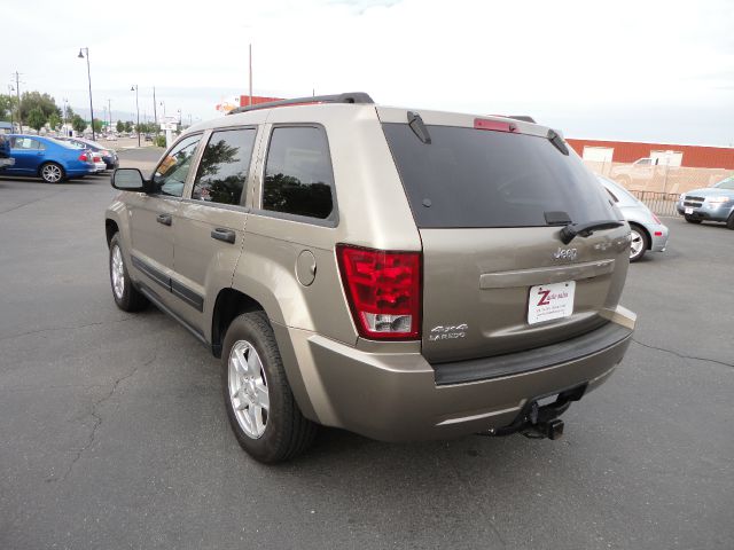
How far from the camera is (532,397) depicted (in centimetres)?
246

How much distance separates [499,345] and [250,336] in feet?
4.06

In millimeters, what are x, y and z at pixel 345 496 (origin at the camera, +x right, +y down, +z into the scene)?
(-103, 1082, 2664)

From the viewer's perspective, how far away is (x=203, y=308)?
3.34 metres

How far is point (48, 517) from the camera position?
7.91 ft

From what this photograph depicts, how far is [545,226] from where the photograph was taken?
253 cm

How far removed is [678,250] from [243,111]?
1025cm

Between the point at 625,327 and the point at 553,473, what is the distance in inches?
35.2

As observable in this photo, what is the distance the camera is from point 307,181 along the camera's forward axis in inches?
102

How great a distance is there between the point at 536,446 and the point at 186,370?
2.49 m

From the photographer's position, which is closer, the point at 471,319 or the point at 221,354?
the point at 471,319

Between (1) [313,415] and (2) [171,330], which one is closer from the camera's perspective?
(1) [313,415]

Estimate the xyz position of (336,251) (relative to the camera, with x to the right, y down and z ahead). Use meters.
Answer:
(-0.13, -0.10, 2.26)

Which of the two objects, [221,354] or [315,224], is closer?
[315,224]

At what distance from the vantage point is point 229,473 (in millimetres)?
2797

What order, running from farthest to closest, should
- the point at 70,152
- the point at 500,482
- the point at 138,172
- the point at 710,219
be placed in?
the point at 70,152 → the point at 710,219 → the point at 138,172 → the point at 500,482

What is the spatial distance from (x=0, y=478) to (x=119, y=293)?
9.58 ft

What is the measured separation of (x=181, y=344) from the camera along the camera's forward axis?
14.9 feet

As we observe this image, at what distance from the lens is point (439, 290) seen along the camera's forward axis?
2.20 metres

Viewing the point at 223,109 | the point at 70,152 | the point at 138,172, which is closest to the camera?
the point at 138,172

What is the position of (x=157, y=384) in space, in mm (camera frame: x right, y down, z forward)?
(-1455, 761, 3799)

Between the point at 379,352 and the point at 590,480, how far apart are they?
1532mm

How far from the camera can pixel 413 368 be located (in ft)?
7.11
